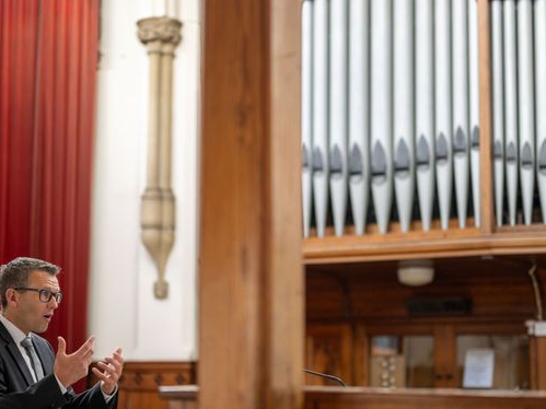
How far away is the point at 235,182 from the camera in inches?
106

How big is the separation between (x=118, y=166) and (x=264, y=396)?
4.88 metres

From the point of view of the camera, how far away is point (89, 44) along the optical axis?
7.36 meters

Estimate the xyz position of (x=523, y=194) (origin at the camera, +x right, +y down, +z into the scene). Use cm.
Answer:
(135, -6, 605)

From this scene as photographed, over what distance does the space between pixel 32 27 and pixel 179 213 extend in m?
1.53

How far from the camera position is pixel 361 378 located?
7.00 meters

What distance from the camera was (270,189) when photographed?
106 inches

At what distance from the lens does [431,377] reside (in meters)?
6.84

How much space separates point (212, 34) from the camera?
2808 mm

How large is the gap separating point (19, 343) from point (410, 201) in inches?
102

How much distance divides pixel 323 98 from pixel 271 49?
13.0 feet

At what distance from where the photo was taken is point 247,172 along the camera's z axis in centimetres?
269

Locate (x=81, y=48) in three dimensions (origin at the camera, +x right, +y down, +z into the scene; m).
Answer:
(-1.24, -1.01, 7.33)

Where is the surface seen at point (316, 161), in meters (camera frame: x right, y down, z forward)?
(0.26, -0.25, 6.60)

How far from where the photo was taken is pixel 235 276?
2647mm

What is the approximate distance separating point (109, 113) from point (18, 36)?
0.76 meters

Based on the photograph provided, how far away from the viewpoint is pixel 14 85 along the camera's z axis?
715cm

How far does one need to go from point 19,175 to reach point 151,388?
1574mm
